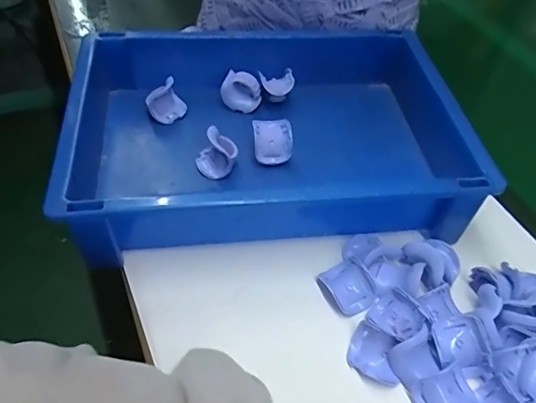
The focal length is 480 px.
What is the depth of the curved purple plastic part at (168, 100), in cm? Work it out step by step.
Edge pixels: (155, 88), (172, 123)
True size ≈ 3.5 cm
Size in the image = sqrt((172 - 155)^2 + (123 - 88)^2) = 39 px
Distance from the camera = focal length * true size / size in the image = 480 * 3.5 / 39 = 43.1 cm
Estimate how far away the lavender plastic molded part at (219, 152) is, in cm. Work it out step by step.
Edge pixels: (225, 136), (208, 178)
True size ≈ 3.7 cm
Size in the image = sqrt((225 - 208)^2 + (178 - 136)^2) = 45 px
Distance from the camera = focal length * true size / size in the image = 480 * 3.7 / 45 = 39.5 cm
